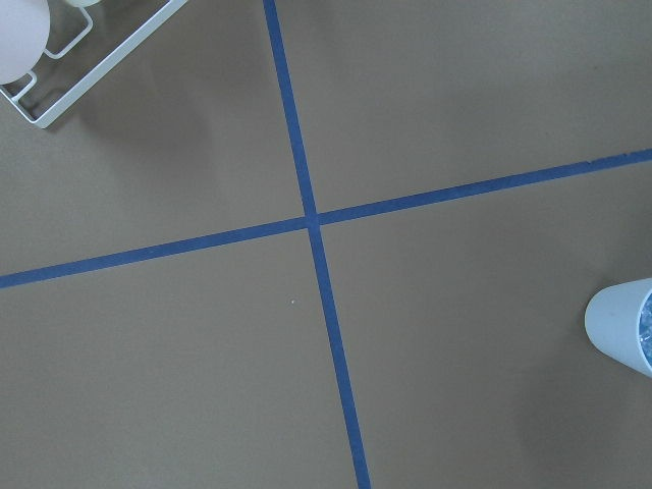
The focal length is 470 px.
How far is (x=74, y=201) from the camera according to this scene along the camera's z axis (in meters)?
0.390

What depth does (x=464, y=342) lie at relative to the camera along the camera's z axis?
1.254ft

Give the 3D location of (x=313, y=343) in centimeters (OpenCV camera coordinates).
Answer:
(-1.1, 7.8, 38.3)

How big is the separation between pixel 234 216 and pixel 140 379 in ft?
0.498

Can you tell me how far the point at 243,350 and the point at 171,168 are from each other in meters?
0.161

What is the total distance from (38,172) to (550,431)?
0.468 m

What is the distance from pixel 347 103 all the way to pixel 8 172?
28.8 cm

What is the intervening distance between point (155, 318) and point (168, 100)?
18.1 cm

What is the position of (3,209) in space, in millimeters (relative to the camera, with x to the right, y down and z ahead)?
(-267, -31, 390)

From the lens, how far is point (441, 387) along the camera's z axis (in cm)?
38.0

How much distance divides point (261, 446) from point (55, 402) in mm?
170

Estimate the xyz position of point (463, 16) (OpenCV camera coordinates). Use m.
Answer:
(0.115, -0.194, 0.398)

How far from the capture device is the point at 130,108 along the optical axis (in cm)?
39.5

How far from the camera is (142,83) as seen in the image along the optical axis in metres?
0.396

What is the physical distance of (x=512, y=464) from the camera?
0.377 m

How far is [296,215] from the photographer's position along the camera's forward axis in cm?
38.9

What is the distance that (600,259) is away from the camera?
0.386 m

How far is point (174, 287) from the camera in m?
0.386
